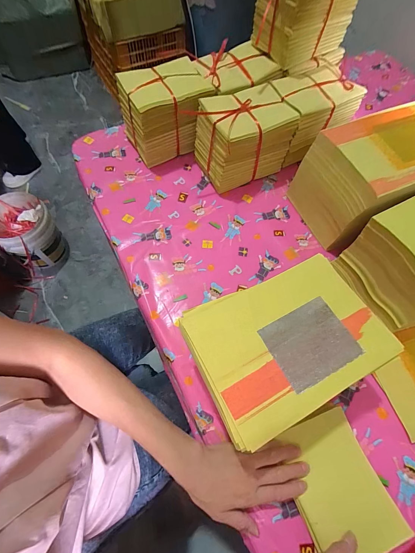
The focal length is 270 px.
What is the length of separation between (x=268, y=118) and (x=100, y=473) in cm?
66.4

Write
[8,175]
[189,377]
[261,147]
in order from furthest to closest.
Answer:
[8,175] > [261,147] > [189,377]

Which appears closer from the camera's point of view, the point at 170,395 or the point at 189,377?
the point at 189,377

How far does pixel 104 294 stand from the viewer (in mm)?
1284

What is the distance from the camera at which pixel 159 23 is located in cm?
156.5

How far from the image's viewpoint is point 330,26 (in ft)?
1.784

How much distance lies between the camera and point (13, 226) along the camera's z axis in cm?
119.1

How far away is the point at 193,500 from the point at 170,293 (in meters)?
0.308

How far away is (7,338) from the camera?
26.5cm

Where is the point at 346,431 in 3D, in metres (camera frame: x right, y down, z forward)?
(0.203, 0.228, 0.379)

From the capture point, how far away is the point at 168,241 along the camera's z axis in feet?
1.754

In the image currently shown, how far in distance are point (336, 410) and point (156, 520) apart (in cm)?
87.5

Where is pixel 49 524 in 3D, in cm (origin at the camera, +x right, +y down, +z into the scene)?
(-12.5, 19.7, 19.9)

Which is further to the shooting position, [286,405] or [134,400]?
[134,400]

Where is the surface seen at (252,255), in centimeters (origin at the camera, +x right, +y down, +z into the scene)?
(8.8, -3.9, 53.0)

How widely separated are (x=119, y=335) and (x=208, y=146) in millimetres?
456

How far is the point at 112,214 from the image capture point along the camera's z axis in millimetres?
556

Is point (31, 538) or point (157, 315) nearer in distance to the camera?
point (31, 538)

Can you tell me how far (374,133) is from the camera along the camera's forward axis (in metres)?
0.457

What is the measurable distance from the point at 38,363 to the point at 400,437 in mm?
516

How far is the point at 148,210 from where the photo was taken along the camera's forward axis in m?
0.560

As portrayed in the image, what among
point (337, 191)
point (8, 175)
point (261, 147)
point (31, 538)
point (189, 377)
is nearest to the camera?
point (31, 538)

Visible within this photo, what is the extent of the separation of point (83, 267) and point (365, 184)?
1.249 metres
